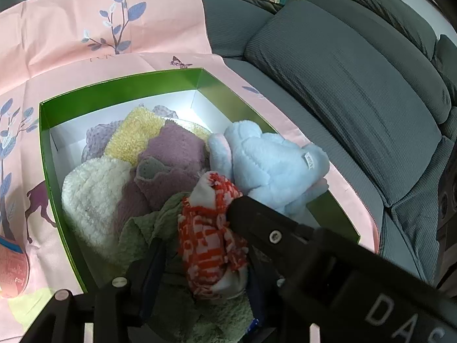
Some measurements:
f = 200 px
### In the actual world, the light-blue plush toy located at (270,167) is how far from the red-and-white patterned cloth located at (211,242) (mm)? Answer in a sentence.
The 3D distance between the light-blue plush toy located at (270,167) and the red-and-white patterned cloth located at (211,242) comes to 65 mm.

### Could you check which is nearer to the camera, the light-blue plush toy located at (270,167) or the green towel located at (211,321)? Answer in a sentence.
Checking the light-blue plush toy located at (270,167) against the green towel located at (211,321), the one with less depth is the green towel.

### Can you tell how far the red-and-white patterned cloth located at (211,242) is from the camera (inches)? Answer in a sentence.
Measured from the camera, the red-and-white patterned cloth located at (211,242) is 3.5 in away.

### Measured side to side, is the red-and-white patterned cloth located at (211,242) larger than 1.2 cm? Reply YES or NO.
YES

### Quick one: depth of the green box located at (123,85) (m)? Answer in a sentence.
Relative to the camera, the green box located at (123,85) sits at a depth of 0.180 m.

